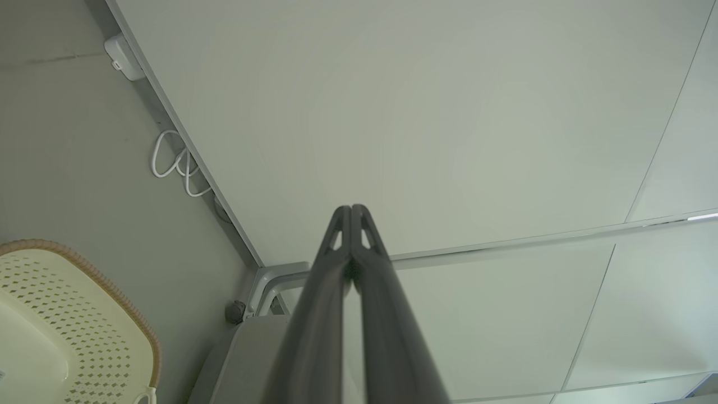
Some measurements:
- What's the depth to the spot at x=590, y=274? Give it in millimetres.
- It's 944 mm away.
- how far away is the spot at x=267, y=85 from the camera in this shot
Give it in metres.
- It's about 0.609 m away.
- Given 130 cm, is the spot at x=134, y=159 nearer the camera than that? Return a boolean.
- True
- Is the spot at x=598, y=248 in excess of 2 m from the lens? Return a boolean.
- False
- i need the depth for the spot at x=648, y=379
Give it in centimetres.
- It's roughly 135.1 cm from the lens.
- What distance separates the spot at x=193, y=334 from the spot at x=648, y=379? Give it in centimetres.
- approx 218.6 cm
